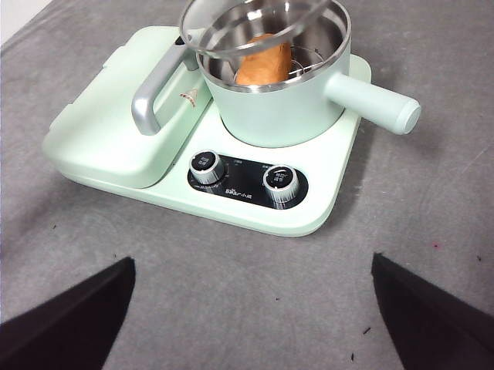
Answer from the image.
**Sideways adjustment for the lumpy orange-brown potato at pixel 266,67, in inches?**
Right by 0.5 inches

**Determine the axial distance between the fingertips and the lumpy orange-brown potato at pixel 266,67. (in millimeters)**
249 millimeters

